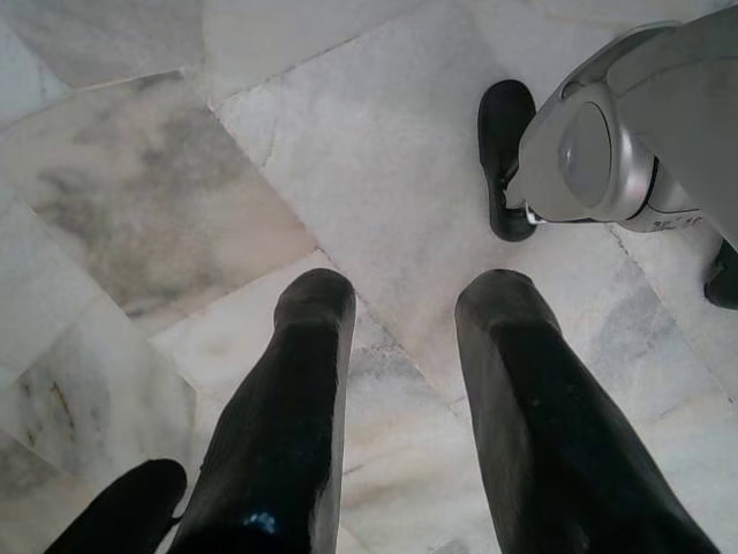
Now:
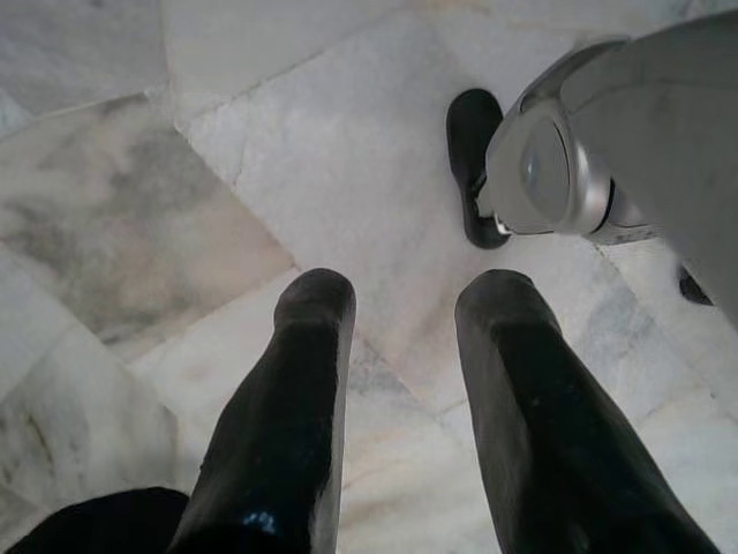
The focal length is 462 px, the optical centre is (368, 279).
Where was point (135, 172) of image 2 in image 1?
[167, 149]
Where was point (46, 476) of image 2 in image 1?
[68, 441]
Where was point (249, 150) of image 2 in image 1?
[280, 132]
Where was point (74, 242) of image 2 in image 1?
[104, 216]
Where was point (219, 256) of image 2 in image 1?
[245, 236]
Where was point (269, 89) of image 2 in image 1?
[302, 72]
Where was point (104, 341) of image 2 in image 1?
[128, 313]
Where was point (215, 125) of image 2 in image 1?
[247, 105]
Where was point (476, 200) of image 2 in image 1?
[505, 191]
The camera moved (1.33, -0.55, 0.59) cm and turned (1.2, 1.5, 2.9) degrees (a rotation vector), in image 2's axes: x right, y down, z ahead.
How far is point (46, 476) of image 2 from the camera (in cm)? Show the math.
Match in image 1: (68, 441)
Lens distortion: small
Corrected for the turn = (68, 441) rotated by (-1.2, -1.5, -2.9) degrees = (57, 471)
Disparity in x = 57 − 46 = 11 px
Pixels from centre = 57 − 368 = -311 px
Depth = (focal length × move right − pixels from centre × move ahead) ÷ disparity = (462 × 1.33 − (-311) × 0.59) ÷ 11 = (614.46 − (-183.49)) ÷ 11 = 797.95 ÷ 11 = 72.5 cm
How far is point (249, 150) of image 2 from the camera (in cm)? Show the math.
Match in image 1: (280, 132)
Lens distortion: small
Corrected for the turn = (280, 132) rotated by (-1.2, -1.5, -2.9) degrees = (261, 147)
Disparity in x = 261 − 249 = 12 px
Pixels from centre = 261 − 368 = -107 px
Depth = (focal length × move right − pixels from centre × move ahead) ÷ disparity = (462 × 1.33 − (-107) × 0.59) ÷ 12 = (614.46 − (-63.13)) ÷ 12 = 677.59 ÷ 12 = 56.5 cm
